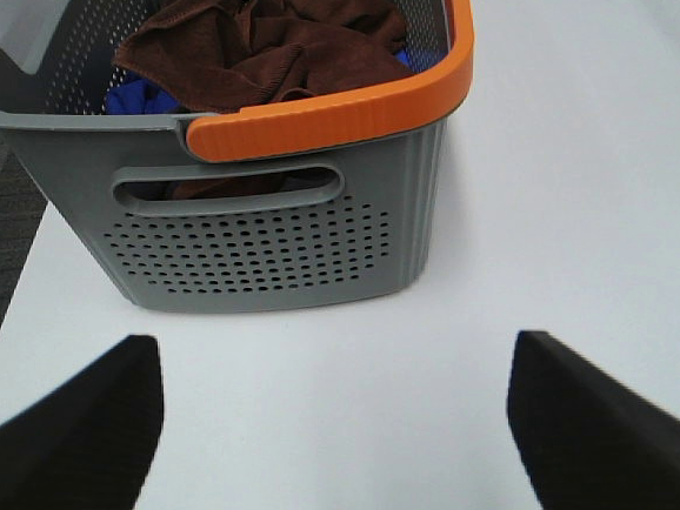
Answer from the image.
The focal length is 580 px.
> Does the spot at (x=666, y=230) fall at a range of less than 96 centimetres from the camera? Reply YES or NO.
YES.
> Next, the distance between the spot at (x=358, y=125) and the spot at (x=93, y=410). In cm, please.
20.3
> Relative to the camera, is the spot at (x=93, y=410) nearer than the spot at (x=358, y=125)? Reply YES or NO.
YES.
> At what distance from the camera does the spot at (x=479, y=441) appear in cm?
35.9
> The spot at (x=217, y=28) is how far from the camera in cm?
39.1
